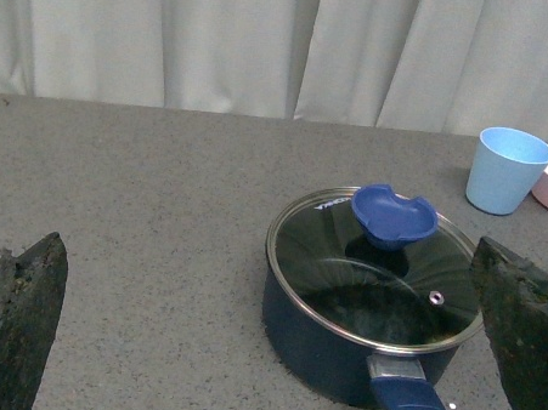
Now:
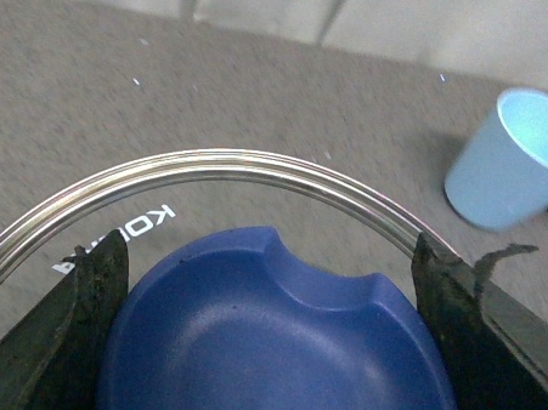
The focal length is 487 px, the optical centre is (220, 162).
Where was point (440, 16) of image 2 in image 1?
[449, 100]
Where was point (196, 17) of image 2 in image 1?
[295, 117]
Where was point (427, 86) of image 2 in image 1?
[450, 144]
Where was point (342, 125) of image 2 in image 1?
[394, 166]
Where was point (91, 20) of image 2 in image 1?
[235, 122]
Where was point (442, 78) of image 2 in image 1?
[461, 139]
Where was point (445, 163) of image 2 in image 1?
[466, 183]
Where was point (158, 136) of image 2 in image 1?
[285, 174]
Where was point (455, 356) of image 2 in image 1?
on the gripper
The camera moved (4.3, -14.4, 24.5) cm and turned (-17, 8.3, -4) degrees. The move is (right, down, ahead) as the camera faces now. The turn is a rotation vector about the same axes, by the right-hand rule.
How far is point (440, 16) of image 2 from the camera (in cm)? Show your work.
In image 1: (449, 100)
Lens distortion: small
With the camera's turn undone = (449, 100) rotated by (17, -8.3, 4) degrees = (391, -34)
Disparity in y = -34 − 16 = -50 px
Pixels from centre = -34 − 162 = -196 px
Depth = (focal length × move down − pixels from centre × move ahead) / disparity = (487 × (-14.4) − (-196) × 24.5) / (-50) = (-7012.8 − (-4802)) / (-50) = -2210.8 / (-50) = 44.2 cm
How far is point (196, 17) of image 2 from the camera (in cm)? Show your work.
In image 1: (295, 117)
Lens distortion: small
With the camera's turn undone = (295, 117) rotated by (17, -8.3, 4) degrees = (235, -33)
Disparity in y = -33 − 17 = -50 px
Pixels from centre = -33 − 162 = -195 px
Depth = (focal length × move down − pixels from centre × move ahead) / disparity = (487 × (-14.4) − (-195) × 24.5) / (-50) = (-7012.8 − (-4777.5)) / (-50) = -2235.3 / (-50) = 44.7 cm
